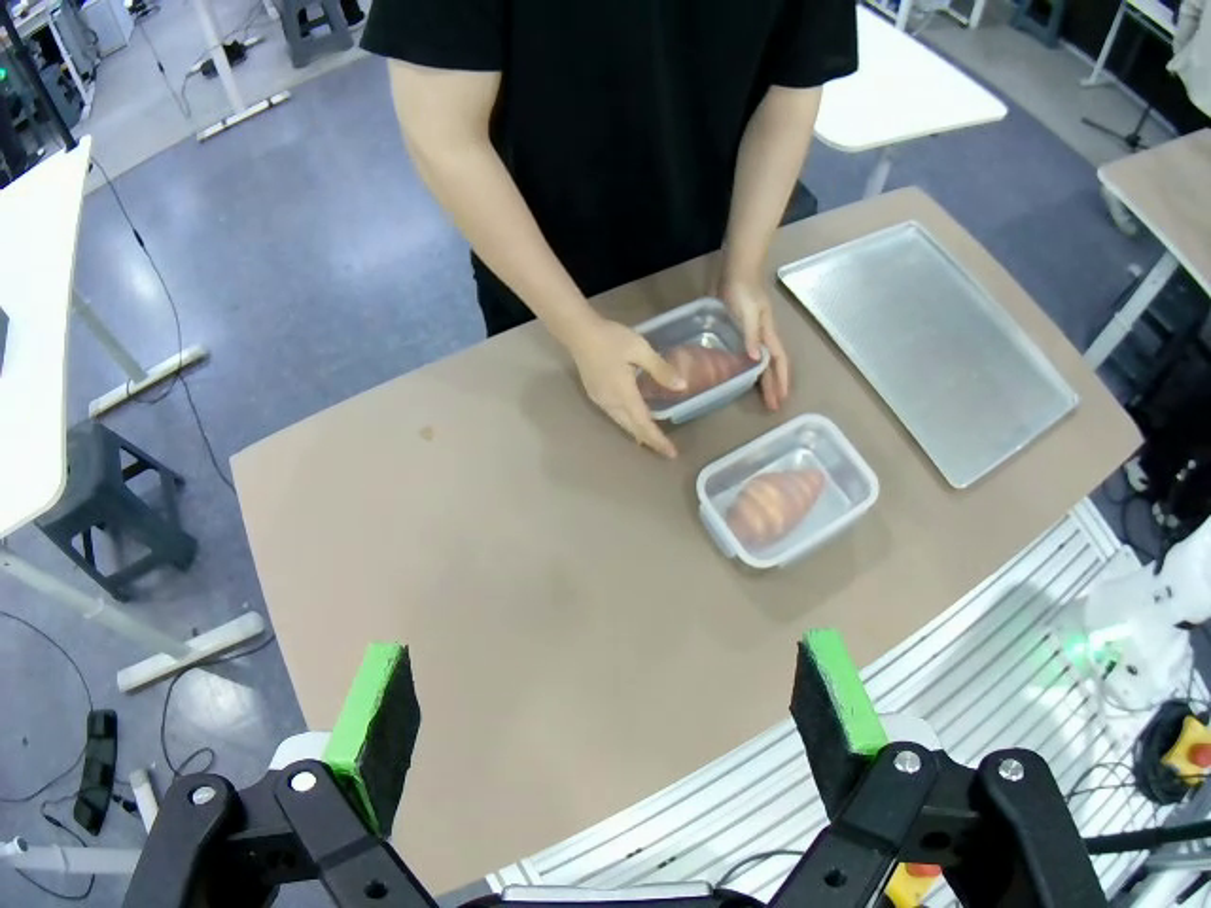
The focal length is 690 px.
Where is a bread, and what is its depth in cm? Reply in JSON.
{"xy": [771, 502], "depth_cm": 74.3}
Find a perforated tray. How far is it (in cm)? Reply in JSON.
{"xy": [943, 354], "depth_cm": 89.7}
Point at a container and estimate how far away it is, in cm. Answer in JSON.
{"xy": [808, 443], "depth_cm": 79.9}
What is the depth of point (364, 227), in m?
2.29
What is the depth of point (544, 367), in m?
0.88
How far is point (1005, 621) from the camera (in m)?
0.85
